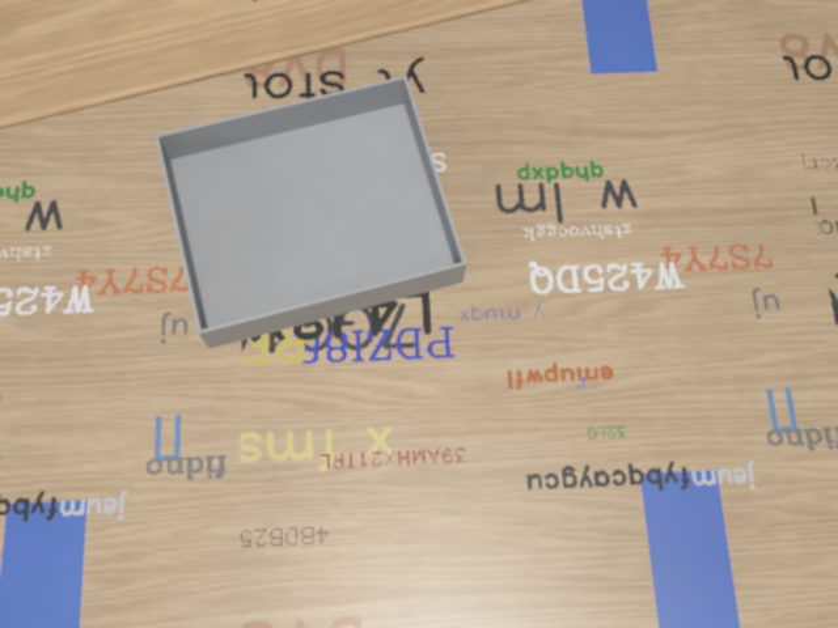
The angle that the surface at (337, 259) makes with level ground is 0 degrees.
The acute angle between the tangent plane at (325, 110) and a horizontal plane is 90 degrees.
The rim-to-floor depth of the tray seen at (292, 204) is 24 mm.
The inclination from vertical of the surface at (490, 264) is 90 degrees.
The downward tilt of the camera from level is 72 degrees.
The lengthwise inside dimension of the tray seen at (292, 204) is 124 mm.
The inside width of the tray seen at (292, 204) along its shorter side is 101 mm.
